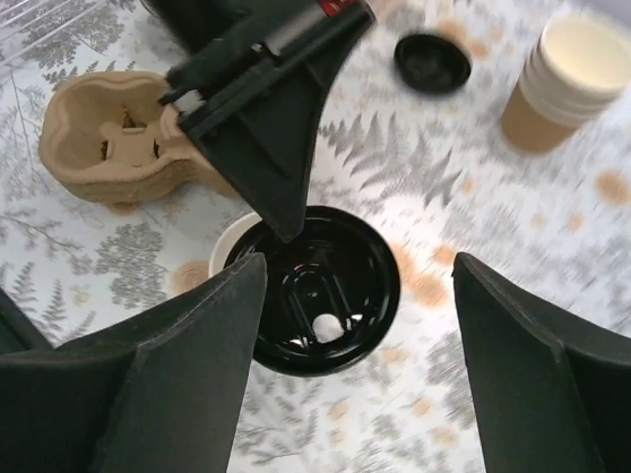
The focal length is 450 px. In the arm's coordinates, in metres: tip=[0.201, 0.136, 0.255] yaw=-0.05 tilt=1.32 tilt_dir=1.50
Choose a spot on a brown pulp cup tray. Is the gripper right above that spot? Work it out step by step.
Brown pulp cup tray: at (114, 147)
Spot straight below the gripper: (346, 316)
Offset right in the picture ≈ -0.204 m
Offset up in the picture ≈ 0.168 m
Picture right, in the arm's axes = (cos(yaw), sin(yaw)) = (cos(-0.05), sin(-0.05)) = (0.999, -0.050)
Picture up, in the arm's axes = (-sin(yaw), cos(yaw)) = (0.050, 0.999)
Move = offset right · picture right + offset up · picture up = -0.204 · (0.999, -0.050) + 0.168 · (0.050, 0.999) = (-0.195, 0.178) m
New position = tip + move = (0.201, 0.136) + (-0.195, 0.178) = (0.006, 0.314) m
Distance to move = √((-0.195)² + 0.178²) = 0.264 m
Lined up (within 0.02 m)? 0.264 ≥ 0.02, so no
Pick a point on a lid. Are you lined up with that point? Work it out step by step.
Lid: at (433, 66)
Spot straight below the gripper: (346, 316)
Offset right in the picture ≈ 0.102 m
Offset up in the picture ≈ 0.321 m
Picture right, in the arm's axes = (cos(yaw), sin(yaw)) = (cos(-0.05), sin(-0.05)) = (0.999, -0.050)
Picture up, in the arm's axes = (-sin(yaw), cos(yaw)) = (0.050, 0.999)
Move = offset right · picture right + offset up · picture up = 0.102 · (0.999, -0.050) + 0.321 · (0.050, 0.999) = (0.118, 0.316) m
New position = tip + move = (0.201, 0.136) + (0.118, 0.316) = (0.319, 0.452) m
Distance to move = √(0.118² + 0.316²) = 0.337 m
Lined up (within 0.02 m)? 0.337 ≥ 0.02, so no
